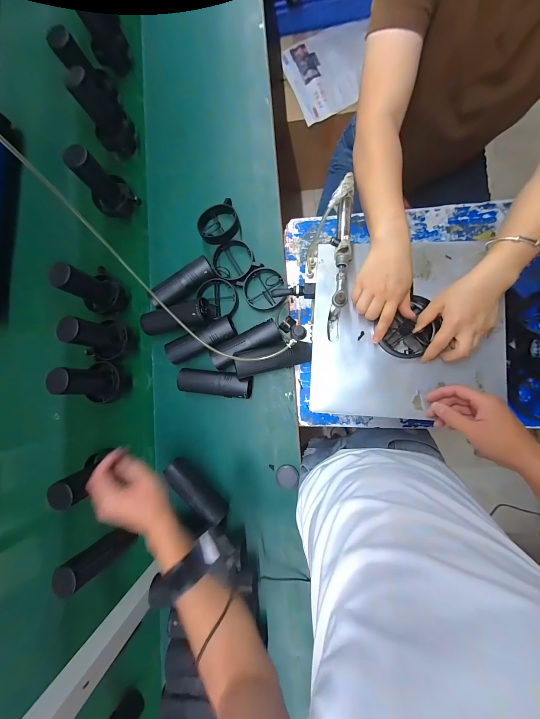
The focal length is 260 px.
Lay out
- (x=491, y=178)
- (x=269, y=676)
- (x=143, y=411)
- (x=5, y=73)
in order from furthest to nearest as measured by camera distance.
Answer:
(x=491, y=178) > (x=5, y=73) > (x=143, y=411) > (x=269, y=676)

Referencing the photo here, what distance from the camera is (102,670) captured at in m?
0.38

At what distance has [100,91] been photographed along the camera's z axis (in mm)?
606

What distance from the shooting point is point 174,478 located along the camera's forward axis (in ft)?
1.90

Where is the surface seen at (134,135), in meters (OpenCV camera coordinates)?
(-0.386, -0.641, 0.737)

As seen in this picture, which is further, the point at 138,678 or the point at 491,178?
the point at 491,178

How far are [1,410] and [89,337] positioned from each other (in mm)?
563

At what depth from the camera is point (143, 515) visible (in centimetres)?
36.5

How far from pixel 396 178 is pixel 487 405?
14.13 inches

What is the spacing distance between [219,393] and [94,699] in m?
0.68

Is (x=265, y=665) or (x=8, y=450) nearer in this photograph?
(x=265, y=665)

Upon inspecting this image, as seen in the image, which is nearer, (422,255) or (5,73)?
(422,255)

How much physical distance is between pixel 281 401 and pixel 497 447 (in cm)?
38.1

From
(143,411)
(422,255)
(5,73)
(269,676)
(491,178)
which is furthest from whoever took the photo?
(491,178)

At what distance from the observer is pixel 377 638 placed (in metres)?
0.20

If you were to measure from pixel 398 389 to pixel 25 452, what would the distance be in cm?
124.1

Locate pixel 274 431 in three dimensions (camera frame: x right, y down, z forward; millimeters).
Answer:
(11, 172, 617)

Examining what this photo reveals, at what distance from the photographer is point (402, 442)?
531 millimetres

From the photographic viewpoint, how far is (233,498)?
0.60 meters

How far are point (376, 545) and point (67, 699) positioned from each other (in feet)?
1.46

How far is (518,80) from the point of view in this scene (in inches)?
15.86

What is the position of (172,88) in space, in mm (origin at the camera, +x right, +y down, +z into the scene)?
(-293, -818, 778)

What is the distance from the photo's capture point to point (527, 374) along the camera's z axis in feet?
1.74
